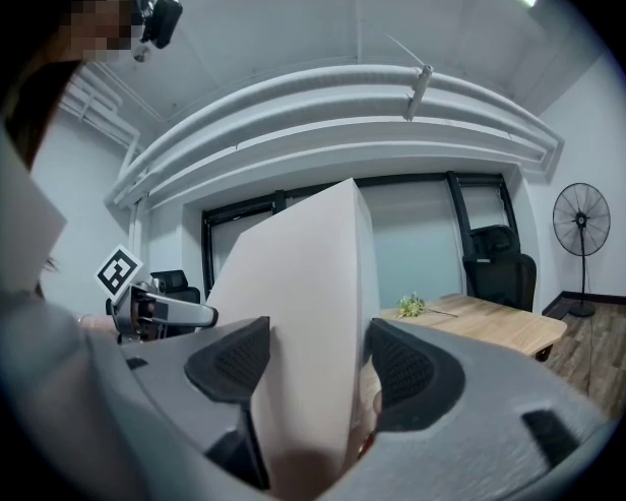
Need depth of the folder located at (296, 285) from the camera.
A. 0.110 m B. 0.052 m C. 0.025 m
A. 0.110 m
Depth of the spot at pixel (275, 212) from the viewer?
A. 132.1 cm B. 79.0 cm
A. 132.1 cm
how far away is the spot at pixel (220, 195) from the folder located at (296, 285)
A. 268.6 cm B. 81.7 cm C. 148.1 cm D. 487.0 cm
C. 148.1 cm
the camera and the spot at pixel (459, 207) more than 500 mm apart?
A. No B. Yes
B. Yes
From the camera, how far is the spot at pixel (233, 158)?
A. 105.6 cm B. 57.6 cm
A. 105.6 cm
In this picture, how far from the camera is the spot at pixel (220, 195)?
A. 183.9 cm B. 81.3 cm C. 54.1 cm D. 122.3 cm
D. 122.3 cm
